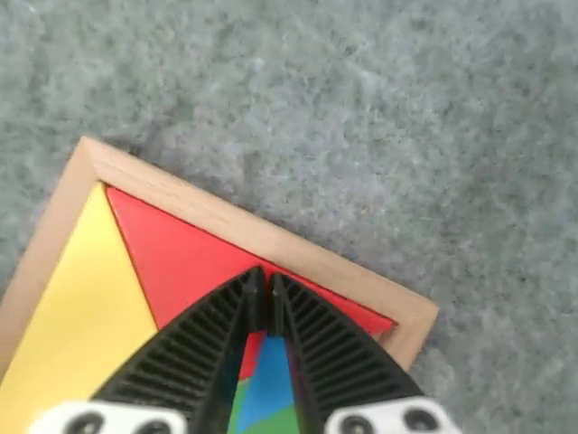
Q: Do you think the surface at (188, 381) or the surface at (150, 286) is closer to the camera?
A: The surface at (188, 381)
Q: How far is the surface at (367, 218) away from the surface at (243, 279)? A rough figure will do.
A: Around 47 mm
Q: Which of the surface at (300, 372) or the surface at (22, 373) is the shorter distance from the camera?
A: The surface at (300, 372)
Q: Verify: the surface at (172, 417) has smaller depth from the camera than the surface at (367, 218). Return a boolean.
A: True
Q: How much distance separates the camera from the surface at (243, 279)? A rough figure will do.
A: Around 119 mm
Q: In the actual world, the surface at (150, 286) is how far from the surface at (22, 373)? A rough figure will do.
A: Around 51 mm
